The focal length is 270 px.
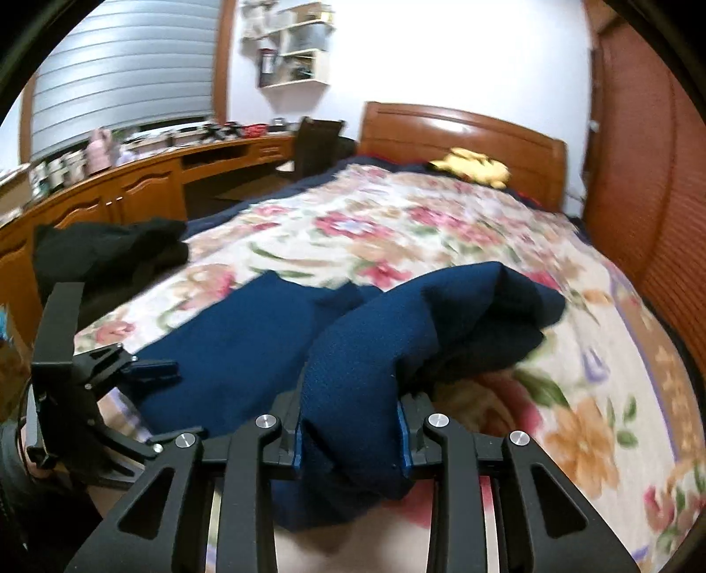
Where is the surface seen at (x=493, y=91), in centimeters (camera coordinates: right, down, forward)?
(97.3, -142.1, 123.7)

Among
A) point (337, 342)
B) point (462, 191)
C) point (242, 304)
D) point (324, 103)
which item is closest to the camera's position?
point (337, 342)

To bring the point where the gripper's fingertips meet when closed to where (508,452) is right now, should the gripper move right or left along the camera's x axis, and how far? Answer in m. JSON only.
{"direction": "right", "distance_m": 0.044}

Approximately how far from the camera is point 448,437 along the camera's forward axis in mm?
67

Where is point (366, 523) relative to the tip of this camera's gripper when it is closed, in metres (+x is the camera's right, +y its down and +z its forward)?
(0.013, 0.148, 0.039)

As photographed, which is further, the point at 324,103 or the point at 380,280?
the point at 324,103

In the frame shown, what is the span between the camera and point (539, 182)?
1344 mm

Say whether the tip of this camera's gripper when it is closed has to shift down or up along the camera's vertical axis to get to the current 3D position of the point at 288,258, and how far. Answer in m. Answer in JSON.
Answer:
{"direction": "up", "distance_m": 0.127}

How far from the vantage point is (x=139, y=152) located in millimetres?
1019

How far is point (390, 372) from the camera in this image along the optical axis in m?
0.090

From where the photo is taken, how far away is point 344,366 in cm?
9.2

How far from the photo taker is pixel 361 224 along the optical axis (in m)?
0.769

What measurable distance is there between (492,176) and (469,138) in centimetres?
36.6

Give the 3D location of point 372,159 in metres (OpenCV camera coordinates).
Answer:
(0.145, -0.907, 1.583)

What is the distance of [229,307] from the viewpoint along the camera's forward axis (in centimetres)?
37.7

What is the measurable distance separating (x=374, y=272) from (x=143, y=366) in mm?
441

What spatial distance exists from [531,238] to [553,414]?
0.800 m

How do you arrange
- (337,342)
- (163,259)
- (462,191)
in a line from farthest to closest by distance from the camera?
(462,191) > (163,259) > (337,342)

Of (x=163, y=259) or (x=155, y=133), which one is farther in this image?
(x=155, y=133)

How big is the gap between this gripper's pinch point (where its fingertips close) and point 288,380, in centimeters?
17.1

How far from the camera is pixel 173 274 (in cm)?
49.7

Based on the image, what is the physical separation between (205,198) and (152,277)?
3.577 ft

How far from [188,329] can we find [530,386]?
47.9cm

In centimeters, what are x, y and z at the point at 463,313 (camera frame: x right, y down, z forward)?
(5.1, 0.6, 11.5)

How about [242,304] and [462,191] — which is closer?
[242,304]

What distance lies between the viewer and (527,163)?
1.334 metres

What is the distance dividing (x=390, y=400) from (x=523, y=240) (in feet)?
3.133
